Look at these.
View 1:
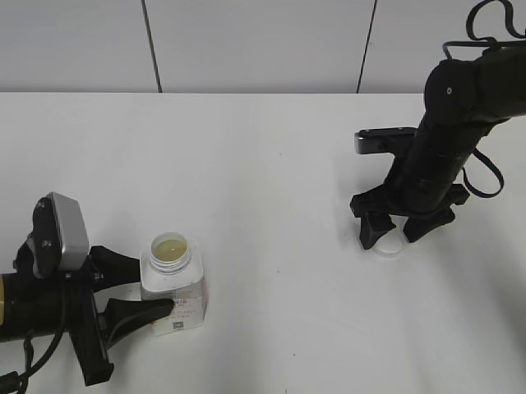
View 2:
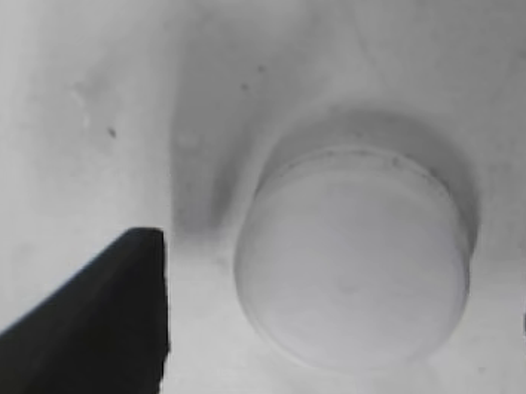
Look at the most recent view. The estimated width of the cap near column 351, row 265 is 0.04 meters.
